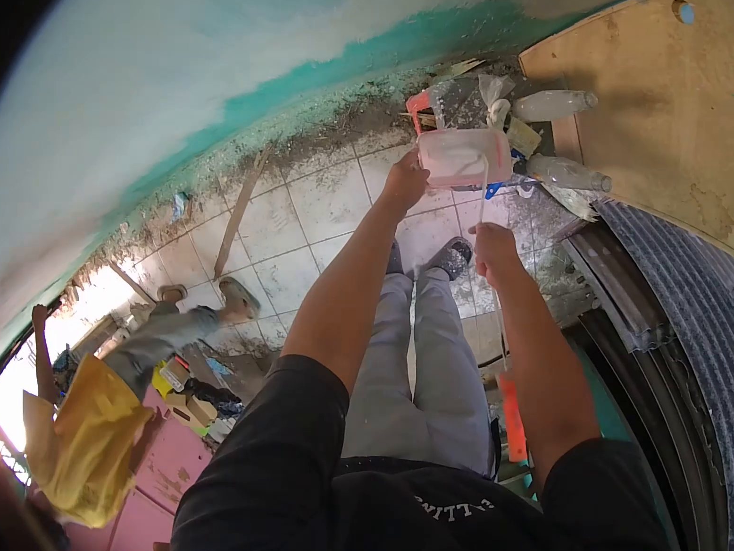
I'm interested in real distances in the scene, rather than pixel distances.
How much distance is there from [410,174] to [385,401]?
44.4cm

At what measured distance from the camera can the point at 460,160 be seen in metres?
0.562

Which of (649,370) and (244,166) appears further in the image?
(244,166)

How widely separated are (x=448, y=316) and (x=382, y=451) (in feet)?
1.708

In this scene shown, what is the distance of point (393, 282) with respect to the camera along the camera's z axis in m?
1.095

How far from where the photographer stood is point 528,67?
0.708 metres

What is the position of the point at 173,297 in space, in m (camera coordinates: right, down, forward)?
(-1.070, 0.108, 1.331)

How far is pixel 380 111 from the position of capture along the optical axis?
0.932 metres

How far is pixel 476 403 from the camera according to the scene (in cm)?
57.0

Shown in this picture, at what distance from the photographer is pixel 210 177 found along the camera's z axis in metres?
1.108

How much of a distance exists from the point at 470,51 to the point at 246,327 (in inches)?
60.72

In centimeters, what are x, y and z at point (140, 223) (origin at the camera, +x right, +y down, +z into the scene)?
(-128.0, -29.0, 123.8)

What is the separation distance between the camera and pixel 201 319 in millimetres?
1099

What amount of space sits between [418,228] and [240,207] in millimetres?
761

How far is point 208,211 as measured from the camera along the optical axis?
1.171m

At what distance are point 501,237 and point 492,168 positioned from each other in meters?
0.231

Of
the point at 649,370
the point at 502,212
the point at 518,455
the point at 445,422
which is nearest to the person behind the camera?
the point at 518,455

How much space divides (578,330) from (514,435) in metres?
1.573

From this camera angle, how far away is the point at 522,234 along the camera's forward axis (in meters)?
1.063

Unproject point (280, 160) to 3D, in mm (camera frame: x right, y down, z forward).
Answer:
(-350, -450, 1052)

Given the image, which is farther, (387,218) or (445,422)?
(445,422)

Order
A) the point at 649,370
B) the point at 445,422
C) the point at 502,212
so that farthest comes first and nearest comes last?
the point at 502,212
the point at 649,370
the point at 445,422
